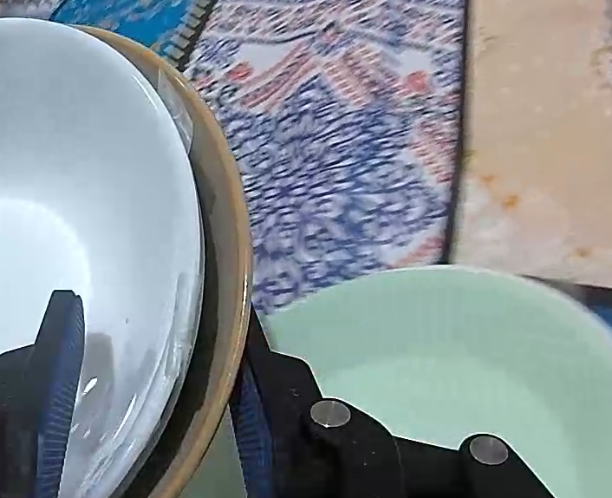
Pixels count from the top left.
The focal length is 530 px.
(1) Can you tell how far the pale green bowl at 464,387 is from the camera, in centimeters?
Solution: Approximately 17.6 centimeters.
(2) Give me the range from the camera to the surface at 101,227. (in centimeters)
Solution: Approximately 13.0 centimeters.
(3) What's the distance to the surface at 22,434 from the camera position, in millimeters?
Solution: Approximately 69 millimeters.
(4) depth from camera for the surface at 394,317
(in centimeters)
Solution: Approximately 18.1 centimeters.
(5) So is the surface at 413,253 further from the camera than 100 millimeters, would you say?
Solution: Yes.
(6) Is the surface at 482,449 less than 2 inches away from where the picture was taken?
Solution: No.
